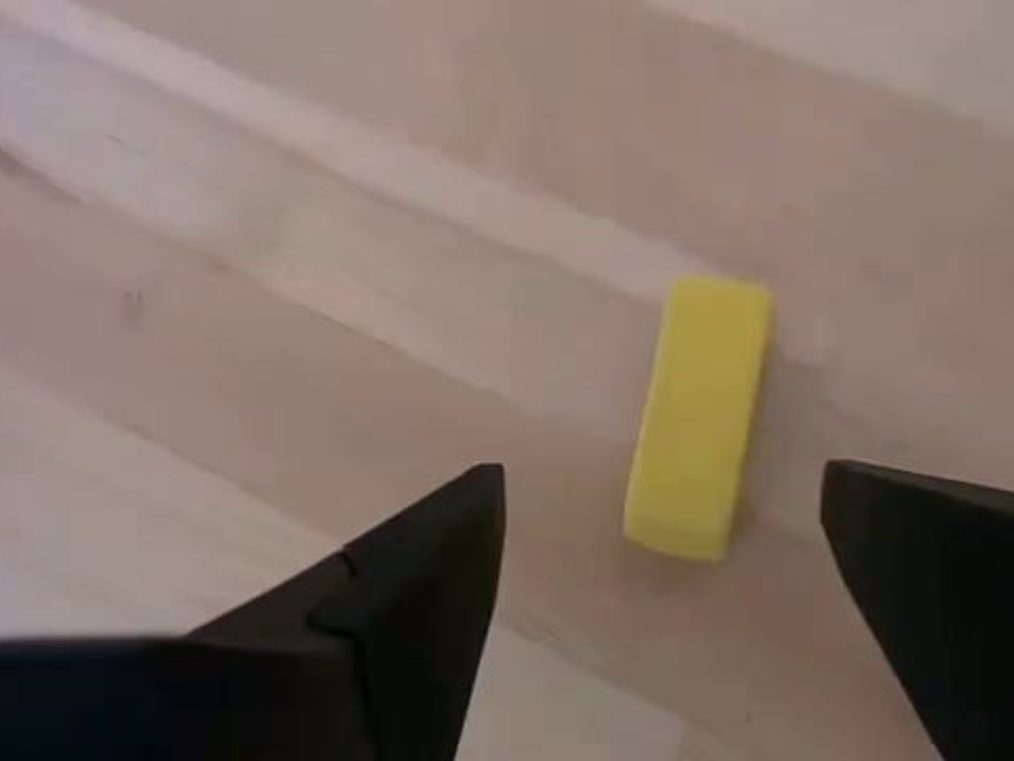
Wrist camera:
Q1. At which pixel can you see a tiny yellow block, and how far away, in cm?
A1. <698, 415>, 14 cm

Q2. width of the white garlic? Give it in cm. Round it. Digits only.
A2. No white garlic visible.

